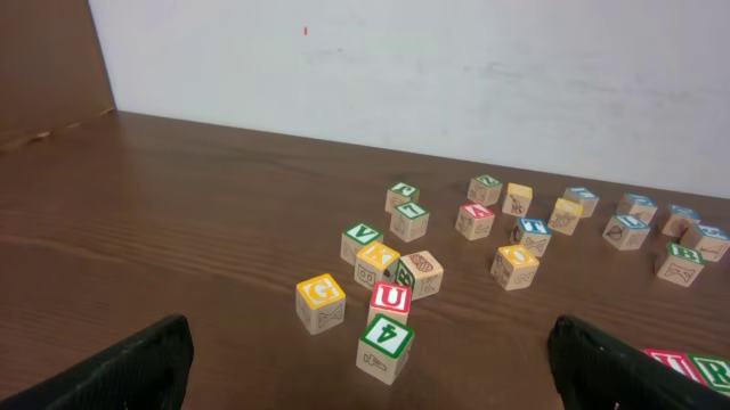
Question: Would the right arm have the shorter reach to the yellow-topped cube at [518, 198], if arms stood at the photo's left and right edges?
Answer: yes

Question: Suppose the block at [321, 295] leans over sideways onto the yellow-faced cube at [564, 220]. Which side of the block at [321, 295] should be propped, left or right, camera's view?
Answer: right

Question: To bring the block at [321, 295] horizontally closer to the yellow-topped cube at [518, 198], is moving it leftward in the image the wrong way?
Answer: yes

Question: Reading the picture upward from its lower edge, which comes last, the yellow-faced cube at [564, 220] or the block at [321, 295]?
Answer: the yellow-faced cube

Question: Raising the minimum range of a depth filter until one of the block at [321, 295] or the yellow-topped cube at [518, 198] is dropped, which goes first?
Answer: the block

